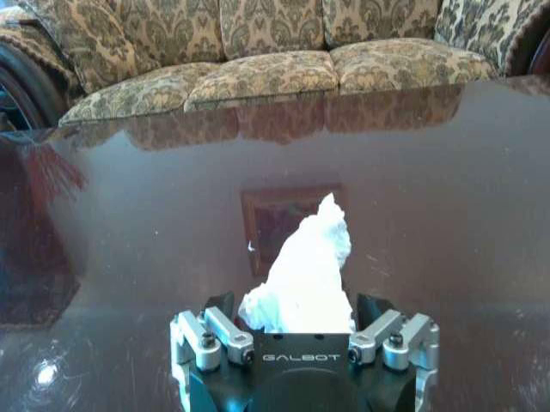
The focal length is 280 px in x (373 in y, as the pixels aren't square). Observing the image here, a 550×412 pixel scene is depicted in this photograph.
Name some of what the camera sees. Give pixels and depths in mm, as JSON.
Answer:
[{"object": "shiny tabletop", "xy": [447, 197], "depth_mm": 326}]

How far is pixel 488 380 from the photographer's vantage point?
0.181 metres

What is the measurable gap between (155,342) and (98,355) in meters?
0.047

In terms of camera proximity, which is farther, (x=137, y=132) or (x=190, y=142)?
(x=137, y=132)

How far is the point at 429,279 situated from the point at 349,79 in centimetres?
83.3

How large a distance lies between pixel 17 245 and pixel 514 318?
53.6 centimetres

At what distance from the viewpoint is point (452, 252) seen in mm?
264

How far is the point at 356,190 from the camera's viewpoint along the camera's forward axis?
0.356 m

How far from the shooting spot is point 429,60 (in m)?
0.965

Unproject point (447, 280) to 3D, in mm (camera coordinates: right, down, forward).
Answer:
(149, 46, 243)

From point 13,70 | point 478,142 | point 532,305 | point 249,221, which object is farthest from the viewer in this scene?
point 13,70

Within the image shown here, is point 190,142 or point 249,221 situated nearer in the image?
point 249,221

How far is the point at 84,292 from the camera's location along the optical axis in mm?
285

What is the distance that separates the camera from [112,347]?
0.768 feet

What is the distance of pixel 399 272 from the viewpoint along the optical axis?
25.6cm

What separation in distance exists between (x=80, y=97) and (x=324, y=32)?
115.5 centimetres

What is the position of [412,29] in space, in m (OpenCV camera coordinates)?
(0.663, -0.666, 1.362)

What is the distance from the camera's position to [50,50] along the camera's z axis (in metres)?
1.145
